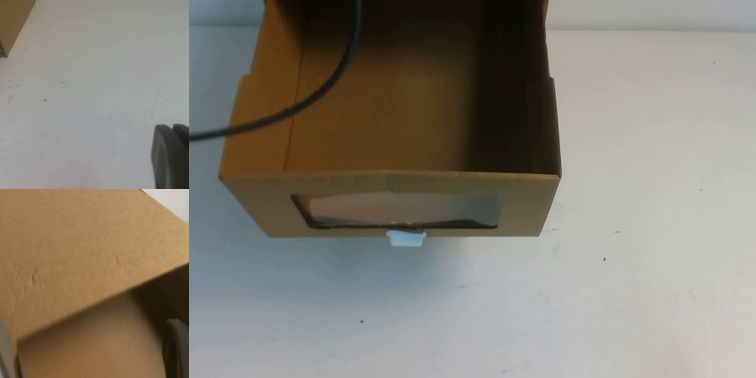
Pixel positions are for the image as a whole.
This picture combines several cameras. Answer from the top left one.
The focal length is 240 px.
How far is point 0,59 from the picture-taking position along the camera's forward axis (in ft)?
1.500

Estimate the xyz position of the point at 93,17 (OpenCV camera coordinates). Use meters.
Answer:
(-0.003, -0.177, 0.554)

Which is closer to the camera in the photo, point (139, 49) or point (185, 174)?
point (185, 174)

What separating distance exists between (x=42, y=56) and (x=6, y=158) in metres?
0.227

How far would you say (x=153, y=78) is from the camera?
1.188 ft

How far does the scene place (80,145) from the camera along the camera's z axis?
0.921ft

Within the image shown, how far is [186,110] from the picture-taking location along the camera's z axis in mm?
306

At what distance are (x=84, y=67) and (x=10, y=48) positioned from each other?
17.6 cm

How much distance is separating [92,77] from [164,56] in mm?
125

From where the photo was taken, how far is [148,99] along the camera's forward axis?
328 mm

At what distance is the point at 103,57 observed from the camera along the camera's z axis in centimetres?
42.2

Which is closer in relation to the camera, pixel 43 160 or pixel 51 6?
pixel 43 160

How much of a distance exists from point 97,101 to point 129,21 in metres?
0.253

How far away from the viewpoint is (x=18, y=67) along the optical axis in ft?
1.402

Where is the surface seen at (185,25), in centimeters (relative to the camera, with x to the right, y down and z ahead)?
(17.4, -13.4, 47.6)

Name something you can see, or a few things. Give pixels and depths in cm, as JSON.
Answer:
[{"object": "table", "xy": [93, 99], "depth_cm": 34.0}]

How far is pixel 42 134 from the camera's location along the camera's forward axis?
29.9 cm
